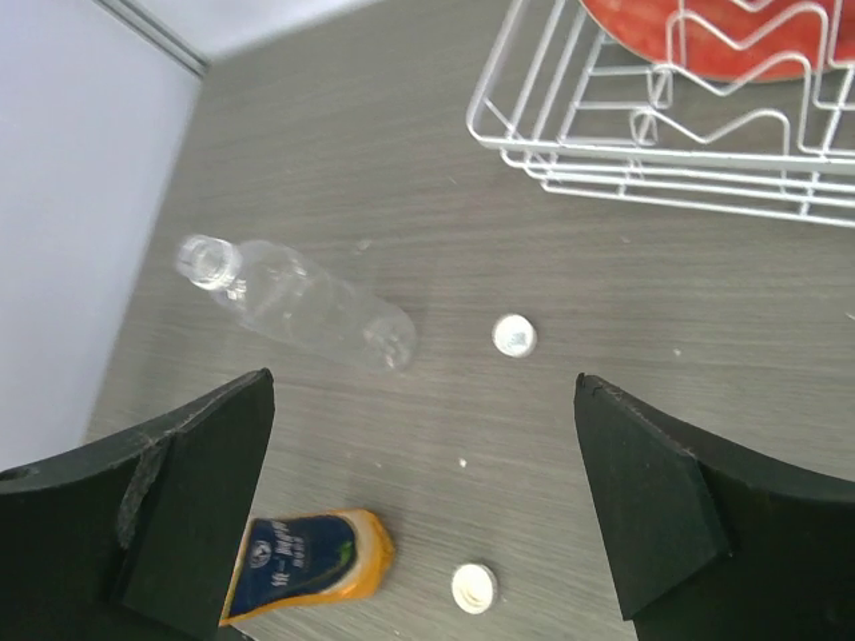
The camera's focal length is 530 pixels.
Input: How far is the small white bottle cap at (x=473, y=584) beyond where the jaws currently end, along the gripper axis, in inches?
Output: That'd be 0.4 inches.
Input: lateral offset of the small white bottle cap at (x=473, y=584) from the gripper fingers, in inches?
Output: About 1.3 inches to the right.
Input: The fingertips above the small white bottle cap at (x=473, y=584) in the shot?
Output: Yes.
